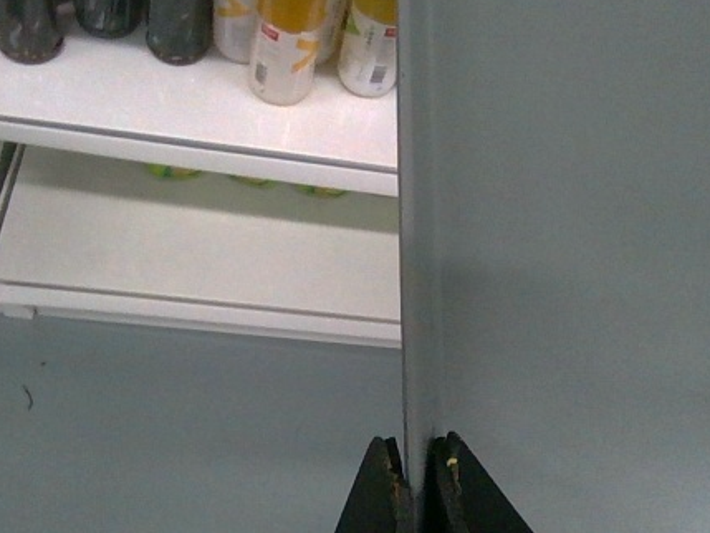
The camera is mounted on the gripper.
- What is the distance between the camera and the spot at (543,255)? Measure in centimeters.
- 11.8 centimeters
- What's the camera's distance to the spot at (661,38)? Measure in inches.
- 5.4 inches
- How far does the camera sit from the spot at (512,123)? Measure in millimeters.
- 129 millimeters
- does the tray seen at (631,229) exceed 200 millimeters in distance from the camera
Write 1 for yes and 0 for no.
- 0
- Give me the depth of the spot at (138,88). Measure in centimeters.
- 65.9 centimeters
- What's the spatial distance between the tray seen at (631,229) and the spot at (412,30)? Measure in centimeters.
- 5.4 centimeters
